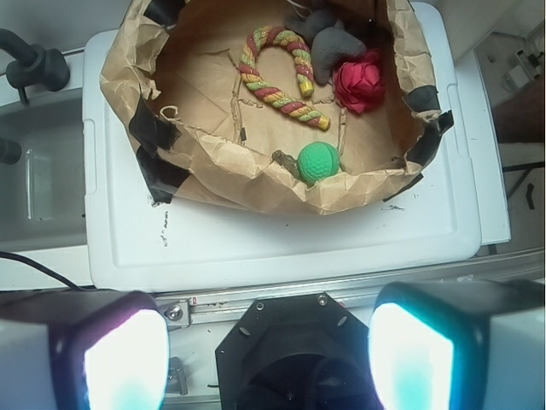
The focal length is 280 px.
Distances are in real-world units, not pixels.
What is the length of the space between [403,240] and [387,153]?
0.088 m

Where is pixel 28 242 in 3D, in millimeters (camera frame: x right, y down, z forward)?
(-252, 36, 289)

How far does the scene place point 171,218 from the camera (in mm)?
281

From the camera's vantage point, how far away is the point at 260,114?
28.8cm

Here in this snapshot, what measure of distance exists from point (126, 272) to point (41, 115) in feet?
0.673

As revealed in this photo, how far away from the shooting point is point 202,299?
273 mm

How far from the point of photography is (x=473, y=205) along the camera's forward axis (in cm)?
27.3

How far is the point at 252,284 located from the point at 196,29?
269mm

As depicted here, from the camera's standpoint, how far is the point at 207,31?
289 mm

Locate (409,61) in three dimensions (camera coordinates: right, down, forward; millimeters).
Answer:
(107, -106, 193)

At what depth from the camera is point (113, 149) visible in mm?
289

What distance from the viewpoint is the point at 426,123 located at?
0.179 meters

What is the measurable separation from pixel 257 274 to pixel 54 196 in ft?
0.766

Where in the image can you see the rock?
[285, 161]

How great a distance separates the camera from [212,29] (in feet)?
0.948
